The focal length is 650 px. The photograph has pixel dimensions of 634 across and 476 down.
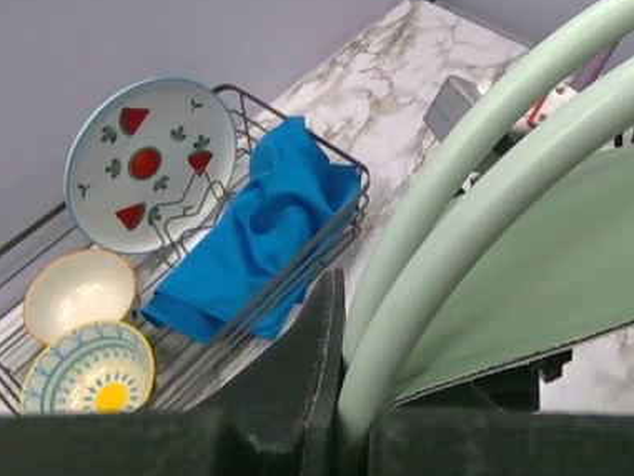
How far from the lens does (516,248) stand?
8.3 cm

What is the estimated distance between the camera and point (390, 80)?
0.922m

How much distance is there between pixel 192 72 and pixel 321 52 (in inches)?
9.12

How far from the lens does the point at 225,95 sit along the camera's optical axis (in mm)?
827

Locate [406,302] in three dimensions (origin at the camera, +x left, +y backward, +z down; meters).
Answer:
(-0.010, -0.071, 0.007)

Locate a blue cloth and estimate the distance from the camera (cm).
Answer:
[257,237], 68.6 cm

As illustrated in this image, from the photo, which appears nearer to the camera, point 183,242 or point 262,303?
point 262,303

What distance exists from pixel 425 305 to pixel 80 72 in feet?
2.277

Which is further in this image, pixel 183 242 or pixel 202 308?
pixel 183 242

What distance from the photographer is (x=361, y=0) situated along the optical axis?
959mm

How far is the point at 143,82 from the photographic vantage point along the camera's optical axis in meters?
0.680

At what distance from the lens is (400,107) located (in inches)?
35.00

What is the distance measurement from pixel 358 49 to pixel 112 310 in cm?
52.0

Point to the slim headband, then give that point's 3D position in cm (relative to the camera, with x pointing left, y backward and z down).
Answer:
(613,19), at (-3.6, -7.5, -2.7)

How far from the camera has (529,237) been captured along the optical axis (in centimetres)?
8.3

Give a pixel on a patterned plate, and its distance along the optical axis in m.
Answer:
(148, 160), 0.735 m

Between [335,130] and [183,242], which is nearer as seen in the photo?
[183,242]

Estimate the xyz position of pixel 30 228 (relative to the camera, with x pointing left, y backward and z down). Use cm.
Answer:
(29.6, -72.0, -1.0)

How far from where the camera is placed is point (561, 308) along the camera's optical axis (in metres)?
0.074

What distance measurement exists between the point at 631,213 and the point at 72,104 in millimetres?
707
